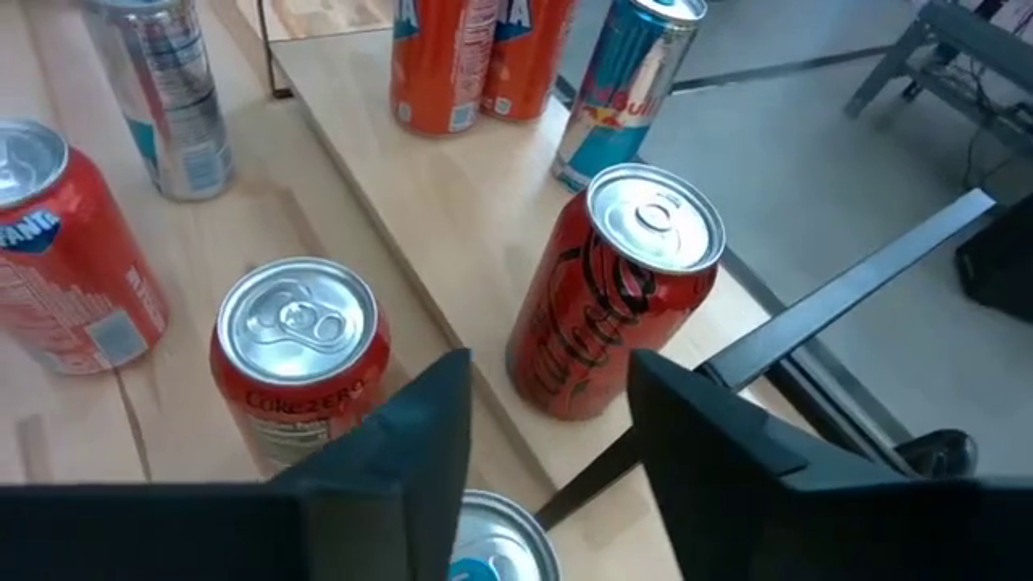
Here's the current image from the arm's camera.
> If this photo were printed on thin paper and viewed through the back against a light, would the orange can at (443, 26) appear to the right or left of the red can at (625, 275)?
Right.
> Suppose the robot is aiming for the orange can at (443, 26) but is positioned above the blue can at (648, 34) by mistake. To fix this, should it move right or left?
Left.
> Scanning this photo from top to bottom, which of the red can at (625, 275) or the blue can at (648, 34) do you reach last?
The red can.
